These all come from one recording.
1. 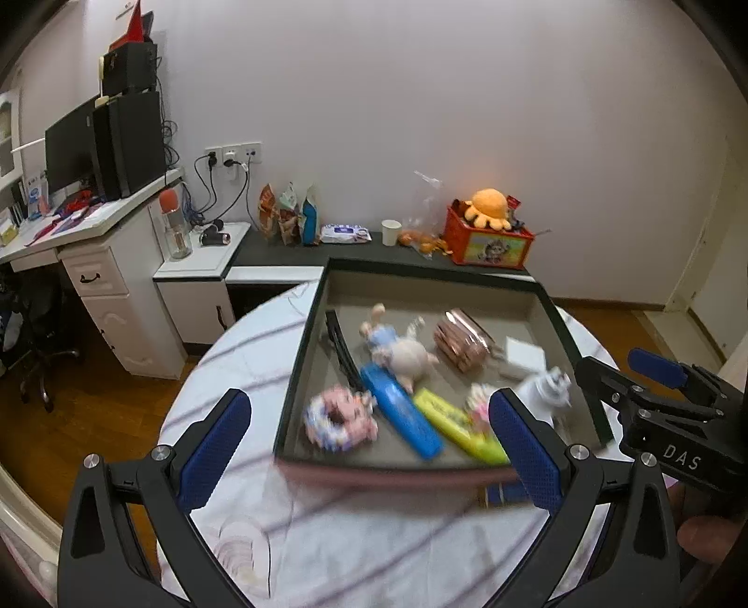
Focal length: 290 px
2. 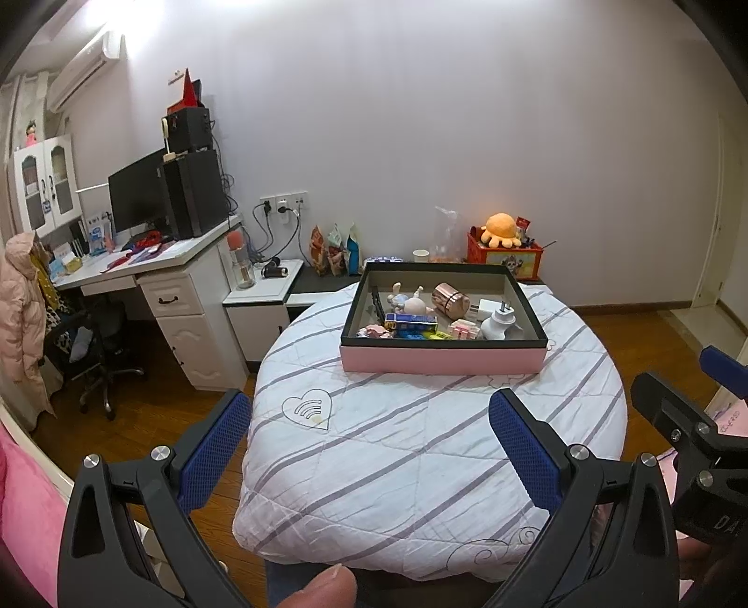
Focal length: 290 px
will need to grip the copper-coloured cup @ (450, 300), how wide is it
1.9 in
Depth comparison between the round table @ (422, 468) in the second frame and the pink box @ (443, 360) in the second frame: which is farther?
the pink box
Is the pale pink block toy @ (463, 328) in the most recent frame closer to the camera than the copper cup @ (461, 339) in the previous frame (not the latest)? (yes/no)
no
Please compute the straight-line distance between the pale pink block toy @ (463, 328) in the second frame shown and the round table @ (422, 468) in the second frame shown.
8.2 in
